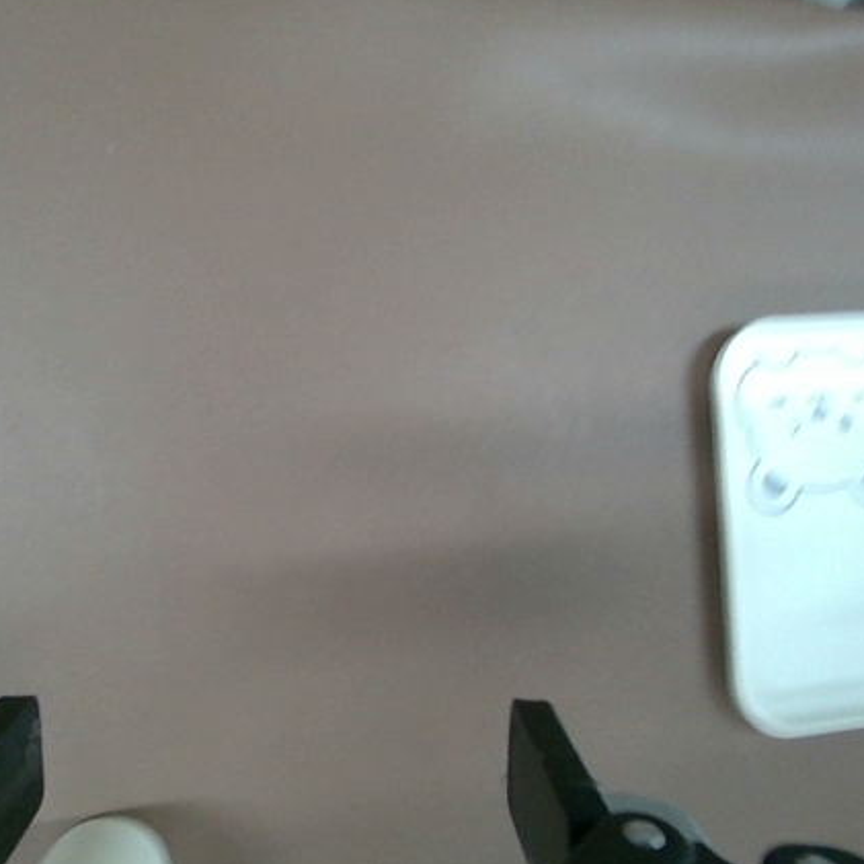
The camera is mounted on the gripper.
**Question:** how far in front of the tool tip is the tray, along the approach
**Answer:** 273 mm.

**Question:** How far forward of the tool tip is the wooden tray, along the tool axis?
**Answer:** Wooden tray not found.

